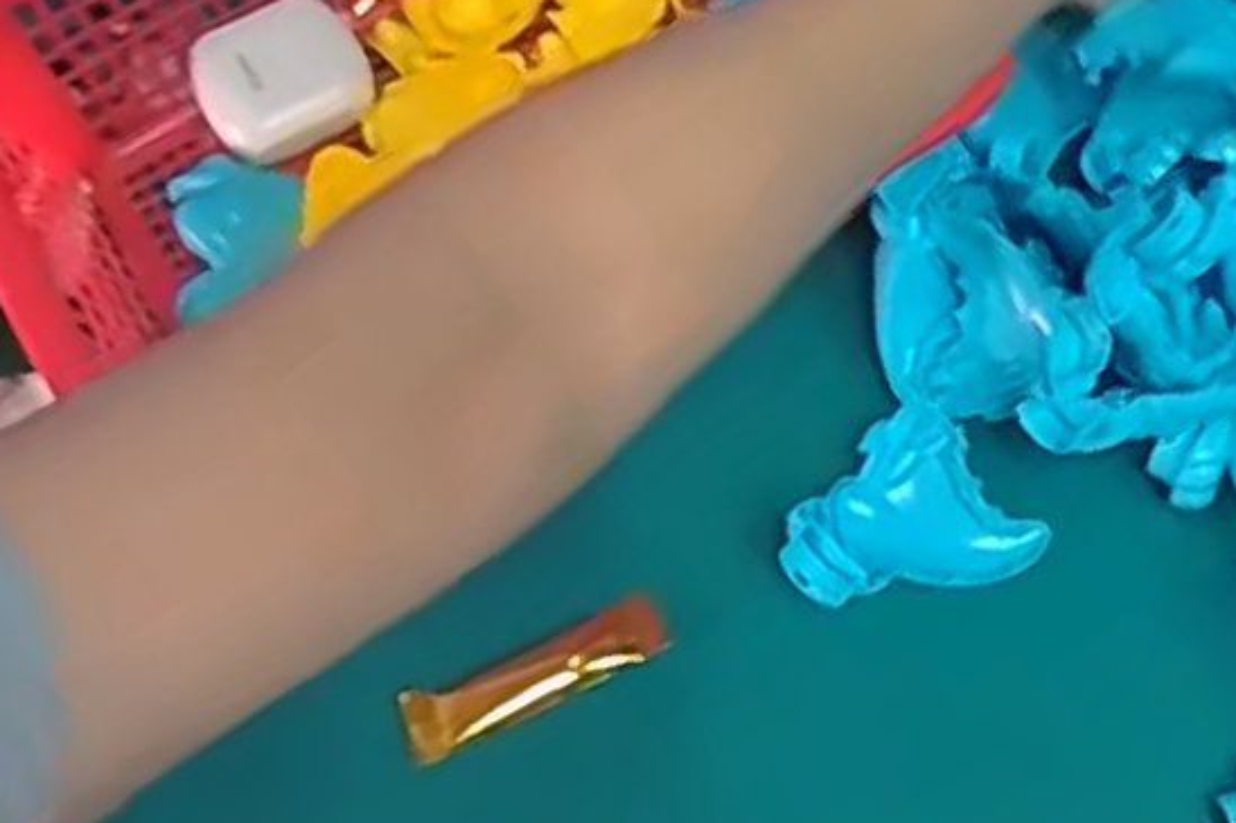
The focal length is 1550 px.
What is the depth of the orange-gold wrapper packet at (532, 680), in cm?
43.5
